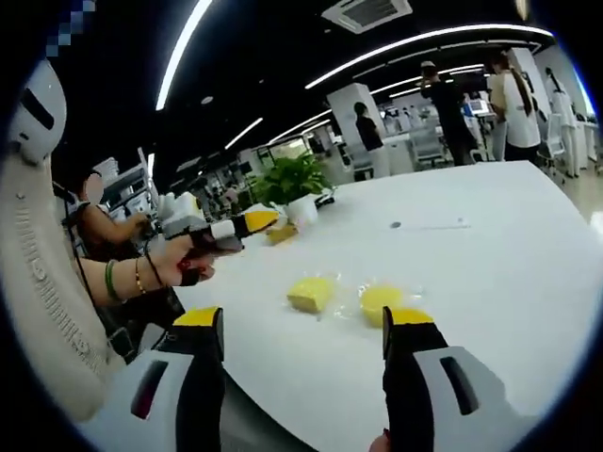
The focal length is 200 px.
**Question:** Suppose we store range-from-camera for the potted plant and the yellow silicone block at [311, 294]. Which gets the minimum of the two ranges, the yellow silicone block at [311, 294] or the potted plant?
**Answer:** the yellow silicone block

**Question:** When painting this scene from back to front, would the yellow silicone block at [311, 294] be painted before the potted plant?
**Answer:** no

